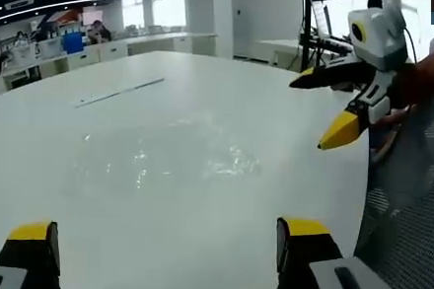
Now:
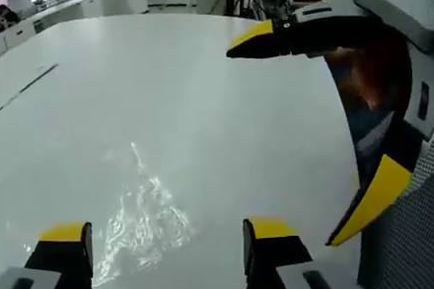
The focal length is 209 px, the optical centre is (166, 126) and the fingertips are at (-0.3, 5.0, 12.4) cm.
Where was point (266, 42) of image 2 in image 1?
[310, 80]
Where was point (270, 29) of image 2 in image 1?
[311, 72]
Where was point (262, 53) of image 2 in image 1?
[308, 86]
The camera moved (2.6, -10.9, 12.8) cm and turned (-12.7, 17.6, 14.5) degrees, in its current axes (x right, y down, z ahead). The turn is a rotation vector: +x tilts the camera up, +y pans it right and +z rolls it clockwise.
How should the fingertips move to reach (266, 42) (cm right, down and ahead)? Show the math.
Same point in image 1: (310, 80)
Lens distortion: too large to triangulate
Estimated depth ~ 14.8 cm
Right of the camera ~ 8.3 cm
Down from the camera ~ -6.9 cm
Offset = (right, down, depth) - fingertips = (8.3, -6.9, 14.8) - (-0.3, 5.0, 12.4) = (8.6, -11.9, 2.4) cm
Is that point where the fingertips would close? no
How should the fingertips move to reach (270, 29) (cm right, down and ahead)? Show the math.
Same point in image 1: (311, 72)
Lens distortion: too large to triangulate
Estimated depth ~ 14.3 cm
Right of the camera ~ 8.6 cm
Down from the camera ~ -8.0 cm
Offset = (right, down, depth) - fingertips = (8.6, -8.0, 14.3) - (-0.3, 5.0, 12.4) = (8.9, -13.0, 1.9) cm
Is that point where the fingertips would close? no
